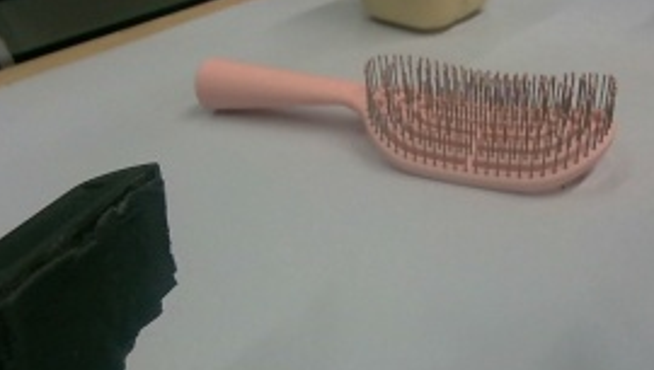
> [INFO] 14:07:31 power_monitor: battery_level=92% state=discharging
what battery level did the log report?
92%
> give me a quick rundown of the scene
A pink hairbrush lies on a plain whitish surface with its bristles facing up. A dark, rough-edged piece, probably part of the gripper, comes in at the lower left. The bottom of a yellowish object shows at the top edge, and there's a tan edge with something dark beyond it in the upper left corner.
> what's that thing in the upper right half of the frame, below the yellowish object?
It's a pink hairbrush.
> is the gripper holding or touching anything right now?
No, nothing visible.
> Find the depth of the hairbrush at pixel (446,114). (Unit: meters) Roughly is fine.
0.27
> From this vantage point, how far off is the spot at pixel (216,281) in meters? Roughly is fine.
0.21
